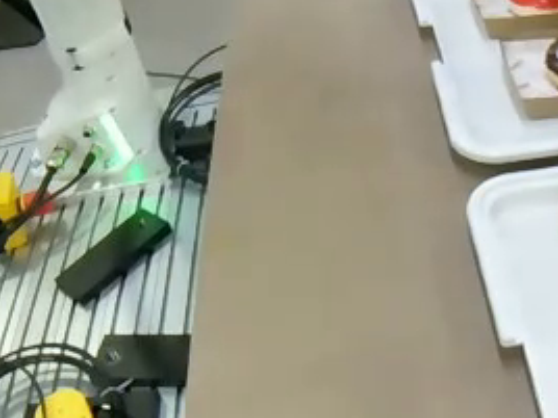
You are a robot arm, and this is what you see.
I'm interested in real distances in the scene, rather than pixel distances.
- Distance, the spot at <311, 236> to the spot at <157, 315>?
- about 263 mm
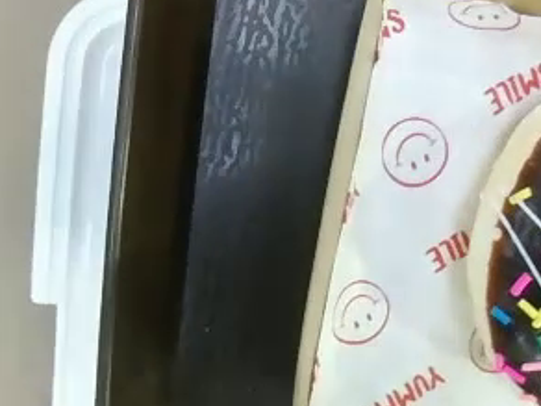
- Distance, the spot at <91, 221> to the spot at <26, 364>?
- about 106 mm
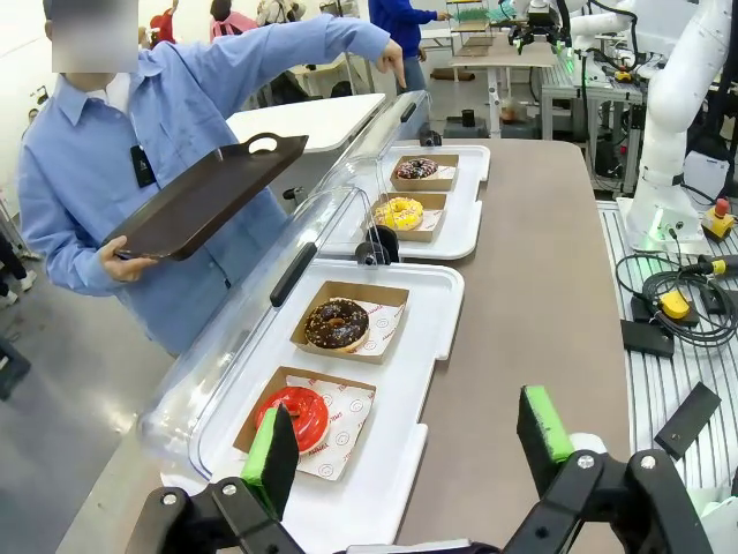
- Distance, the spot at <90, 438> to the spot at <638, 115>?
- about 3306 mm
